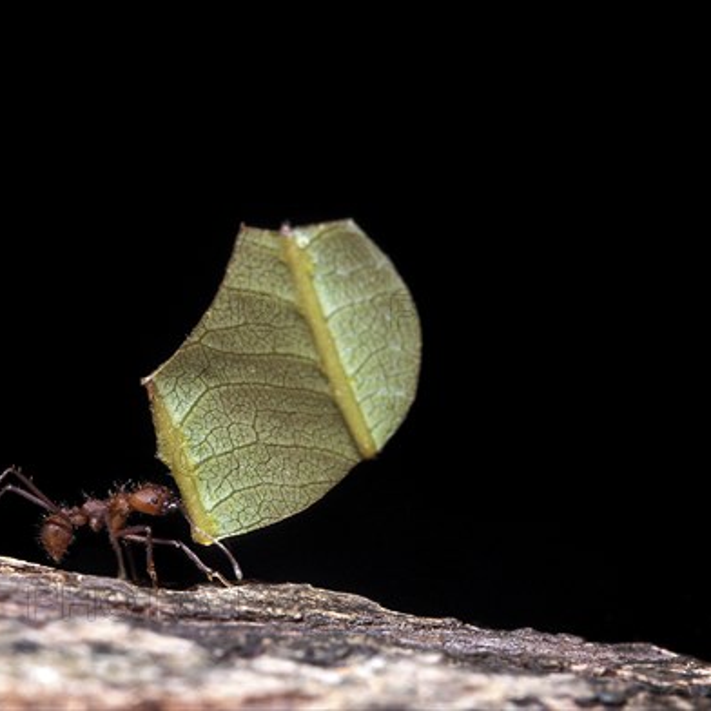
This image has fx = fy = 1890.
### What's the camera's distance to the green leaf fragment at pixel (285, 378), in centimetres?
8.3 centimeters

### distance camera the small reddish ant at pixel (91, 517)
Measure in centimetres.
9.1 centimeters

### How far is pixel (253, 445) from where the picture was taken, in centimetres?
8.4 centimeters

